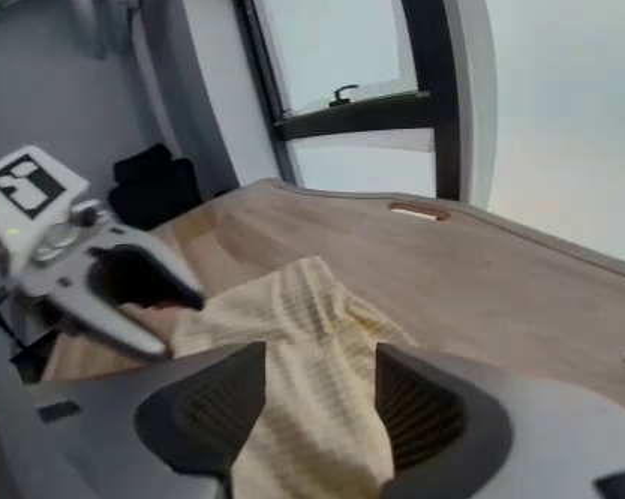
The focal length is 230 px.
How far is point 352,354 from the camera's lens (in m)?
0.180

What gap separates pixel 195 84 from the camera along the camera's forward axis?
0.939 meters

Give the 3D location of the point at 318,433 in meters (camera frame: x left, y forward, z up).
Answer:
(-0.003, 0.132, -0.126)

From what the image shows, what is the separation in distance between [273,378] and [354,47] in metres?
0.947

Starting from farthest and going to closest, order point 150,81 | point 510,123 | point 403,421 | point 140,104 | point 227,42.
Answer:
point 140,104 > point 150,81 > point 227,42 > point 510,123 > point 403,421

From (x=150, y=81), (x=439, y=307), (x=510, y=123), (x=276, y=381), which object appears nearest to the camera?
(x=276, y=381)

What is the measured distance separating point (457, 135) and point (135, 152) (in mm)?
2122

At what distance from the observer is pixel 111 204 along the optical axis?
98.2 centimetres

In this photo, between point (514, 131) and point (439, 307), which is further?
point (514, 131)

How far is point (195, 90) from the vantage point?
3.191ft

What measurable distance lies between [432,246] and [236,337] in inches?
10.72

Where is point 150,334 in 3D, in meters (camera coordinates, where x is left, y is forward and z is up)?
(0.117, 0.140, -0.063)

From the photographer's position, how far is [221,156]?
114.1cm

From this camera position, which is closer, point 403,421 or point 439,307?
point 403,421

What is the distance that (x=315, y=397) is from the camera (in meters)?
0.152

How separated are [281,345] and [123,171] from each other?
1394 mm

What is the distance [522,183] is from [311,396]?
2.351 feet

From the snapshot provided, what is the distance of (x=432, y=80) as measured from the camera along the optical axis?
431 millimetres

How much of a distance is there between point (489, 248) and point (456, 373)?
26.3cm

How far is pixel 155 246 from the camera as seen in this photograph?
0.632 feet

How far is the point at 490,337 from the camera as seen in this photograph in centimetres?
16.4

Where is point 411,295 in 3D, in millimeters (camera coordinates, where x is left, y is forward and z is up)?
(-107, 231, -52)
